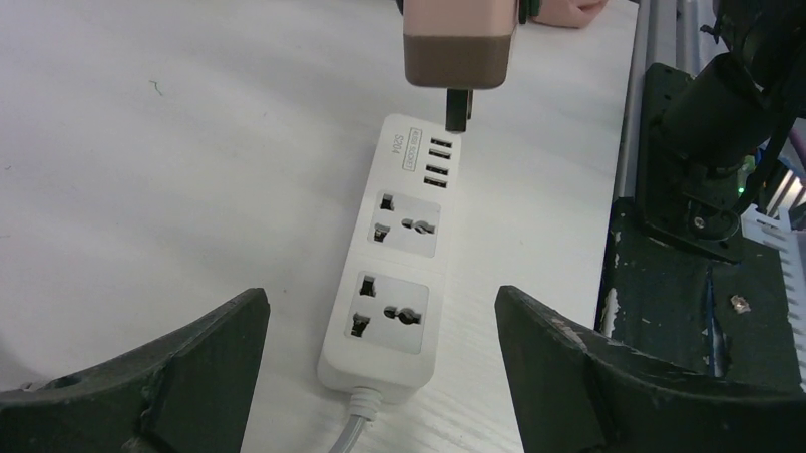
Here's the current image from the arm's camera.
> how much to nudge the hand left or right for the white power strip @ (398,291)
Right 7 mm.
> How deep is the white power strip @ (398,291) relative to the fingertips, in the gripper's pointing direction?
29 mm.
